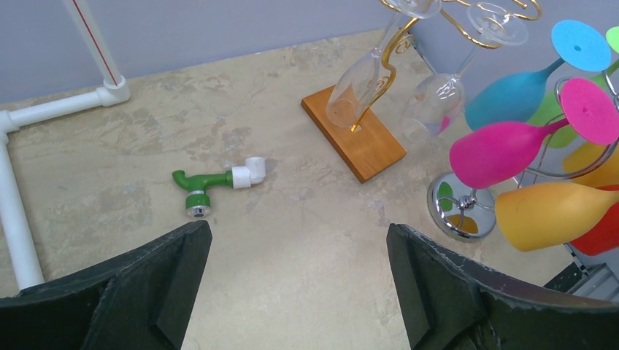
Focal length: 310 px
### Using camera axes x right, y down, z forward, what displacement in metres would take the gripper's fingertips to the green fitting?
(-0.183, -0.014, 0.361)

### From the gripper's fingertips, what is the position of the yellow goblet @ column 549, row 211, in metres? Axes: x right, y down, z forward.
(0.286, 0.016, 0.219)

